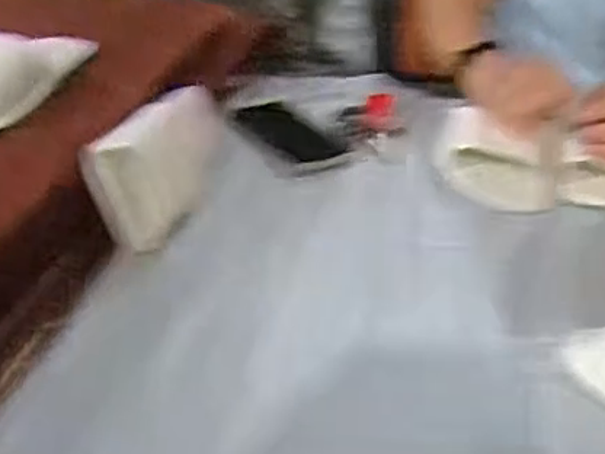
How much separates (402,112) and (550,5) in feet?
0.803

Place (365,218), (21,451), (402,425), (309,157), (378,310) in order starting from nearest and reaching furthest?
(21,451) → (402,425) → (378,310) → (365,218) → (309,157)

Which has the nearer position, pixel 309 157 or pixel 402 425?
pixel 402 425

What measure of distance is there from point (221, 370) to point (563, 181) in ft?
1.371

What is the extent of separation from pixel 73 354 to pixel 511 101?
0.518m

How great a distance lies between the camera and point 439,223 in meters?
0.773

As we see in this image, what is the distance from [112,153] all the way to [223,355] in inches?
7.00

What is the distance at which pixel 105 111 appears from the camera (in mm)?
839

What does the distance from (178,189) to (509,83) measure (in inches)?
14.80

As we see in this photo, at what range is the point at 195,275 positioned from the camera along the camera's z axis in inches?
26.98

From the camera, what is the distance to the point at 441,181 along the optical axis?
82.9 cm

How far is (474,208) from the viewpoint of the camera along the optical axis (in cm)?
79.3

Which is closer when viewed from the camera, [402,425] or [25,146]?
[402,425]

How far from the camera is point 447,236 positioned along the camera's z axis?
76.1cm

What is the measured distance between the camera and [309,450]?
1.868ft

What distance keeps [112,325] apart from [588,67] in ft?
2.294

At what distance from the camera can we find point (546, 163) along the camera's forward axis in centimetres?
84.9

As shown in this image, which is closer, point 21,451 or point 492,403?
point 21,451

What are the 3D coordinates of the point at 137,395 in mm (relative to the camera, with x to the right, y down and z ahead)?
(-114, 116, 584)

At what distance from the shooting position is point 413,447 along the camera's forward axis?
575mm

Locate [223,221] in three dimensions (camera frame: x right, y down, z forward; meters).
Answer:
(-0.070, -0.004, 0.748)

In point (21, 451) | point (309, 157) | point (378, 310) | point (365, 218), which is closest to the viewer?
point (21, 451)

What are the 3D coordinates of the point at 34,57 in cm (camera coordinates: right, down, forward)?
(-21.7, -13.7, 68.9)
